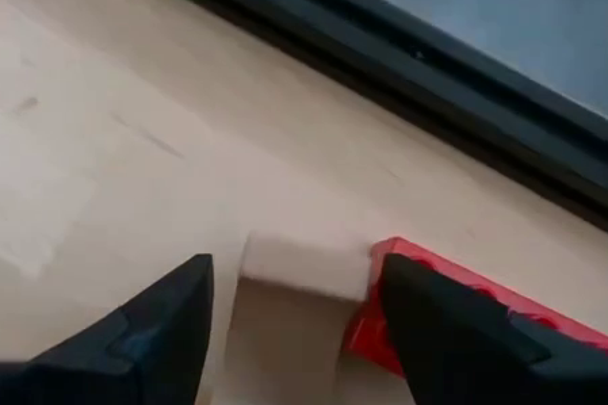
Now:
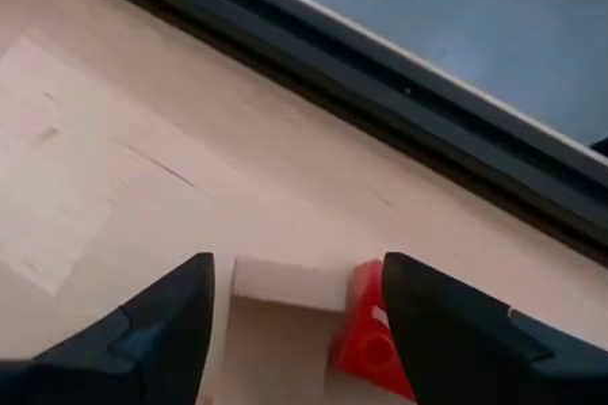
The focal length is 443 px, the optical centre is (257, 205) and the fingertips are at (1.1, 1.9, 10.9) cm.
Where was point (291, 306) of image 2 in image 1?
[302, 288]
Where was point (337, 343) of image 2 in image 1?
[351, 326]
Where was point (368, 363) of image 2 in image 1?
[383, 347]
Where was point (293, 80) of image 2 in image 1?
[293, 41]
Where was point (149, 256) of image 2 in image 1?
[141, 236]
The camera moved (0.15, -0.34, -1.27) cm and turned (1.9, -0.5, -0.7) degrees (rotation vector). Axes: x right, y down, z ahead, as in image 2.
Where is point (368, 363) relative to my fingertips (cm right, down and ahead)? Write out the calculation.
In image 1: (383, 347)
Lens distortion: small
Without the rotation = (383, 347) rotated by (-1.9, 0.5, 0.7) degrees = (387, 365)
Parallax in x = 387 - 368 = 19 px
Pixels from centre = 387 - 257 = 130 px
Depth = (focal length · move right - pixels from centre · move ahead) / parallax = (443 · 0.15 - 130 · (-1.27)) / 19 = (66.45 - (-165.1)) / 19 = 231.55 / 19 = 12.2 cm
Right of the camera = (x - centre x) · depth / focal length = (368 - 257) · 12.2 / 443 = 3.1 cm
Down from the camera = (y - centre y) · depth / focal length = (363 - 205) · 12.2 / 443 = 4.4 cm
Offset = (right, down, depth) - fingertips = (3.1, 4.4, 12.2) - (1.1, 1.9, 10.9) = (2.0, 2.5, 1.3) cm
If I closed now, would that point be between the fingertips? no
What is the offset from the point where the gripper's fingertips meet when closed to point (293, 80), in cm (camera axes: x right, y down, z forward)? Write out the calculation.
In image 1: (293, 41)
Lens distortion: small
Without the rotation = (293, 41) rotated by (-1.9, 0.5, 0.7) degrees = (298, 58)
Parallax in y = 58 - 80 = -22 px
Pixels from centre = 58 - 205 = -147 px
Depth = (focal length · move down - pixels from centre · move ahead) / parallax = (443 · (-0.34) - (-147) · (-1.27)) / (-22) = (-150.62 - 186.69) / (-22) = -337.31 / (-22) = 15.3 cm
Right of the camera = (x - centre x) · depth / focal length = (293 - 257) · 15.3 / 443 = 1.2 cm
Down from the camera = (y - centre y) · depth / focal length = (80 - 205) · 15.3 / 443 = -4.3 cm
Offset = (right, down, depth) - fingertips = (1.2, -4.3, 15.3) - (1.1, 1.9, 10.9) = (0.1, -6.2, 4.4) cm
If I closed now, would that point be between the fingertips? no
